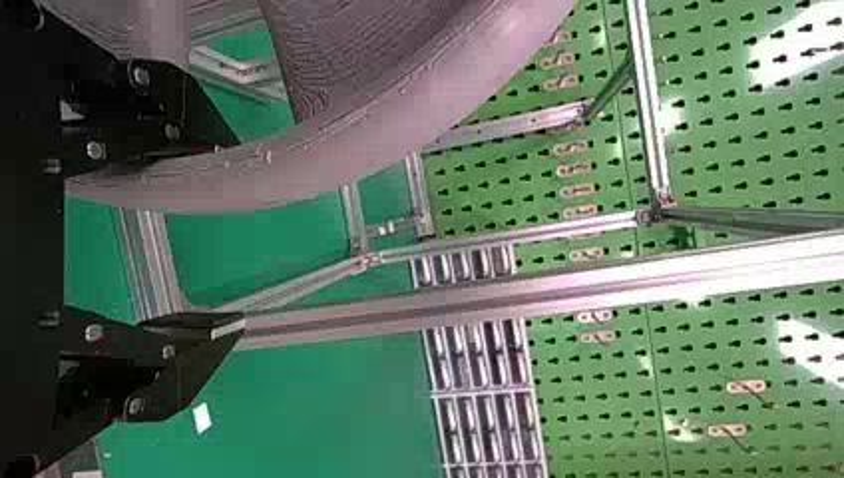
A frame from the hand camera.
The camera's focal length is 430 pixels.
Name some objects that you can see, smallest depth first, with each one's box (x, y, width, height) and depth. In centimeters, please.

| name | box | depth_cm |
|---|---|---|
| white paper piece | [193, 402, 18, 32] | 31.6 |
| green pegboard | [426, 0, 418, 478] | 90.7 |
| metal roller track | [412, 245, 135, 233] | 92.8 |

